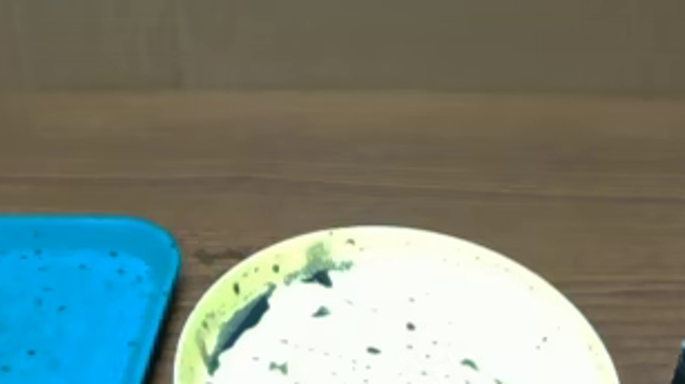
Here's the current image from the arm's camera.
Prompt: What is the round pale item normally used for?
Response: It is normally used for serving or holding food.

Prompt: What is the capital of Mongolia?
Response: Ulaanbaatar

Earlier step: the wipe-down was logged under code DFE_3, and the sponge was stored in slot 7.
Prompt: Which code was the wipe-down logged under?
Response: DFE_3

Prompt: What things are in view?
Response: A blue tray, a pale round plate and a wooden surface

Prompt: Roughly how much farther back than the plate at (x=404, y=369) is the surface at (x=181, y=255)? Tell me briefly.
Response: 88 millimeters behind.

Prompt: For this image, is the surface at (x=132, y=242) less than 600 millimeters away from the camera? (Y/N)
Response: Y

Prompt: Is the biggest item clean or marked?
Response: Marked with dark specks and smears

